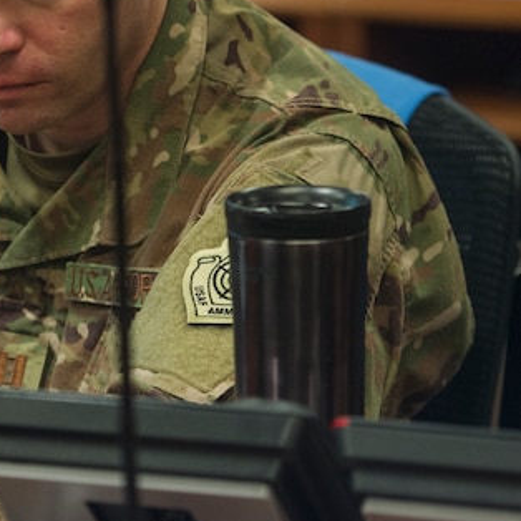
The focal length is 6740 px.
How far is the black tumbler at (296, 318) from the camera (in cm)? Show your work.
Endpoints: (333, 186), (326, 422)
Physical size ≈ 14.5 cm
Size in pixels = √((333 - 326)² + (422 - 186)²) = 236 px
Depth = focal length × physical size / size in pixels = 6740 × 14.5 / 236 = 414.1 cm
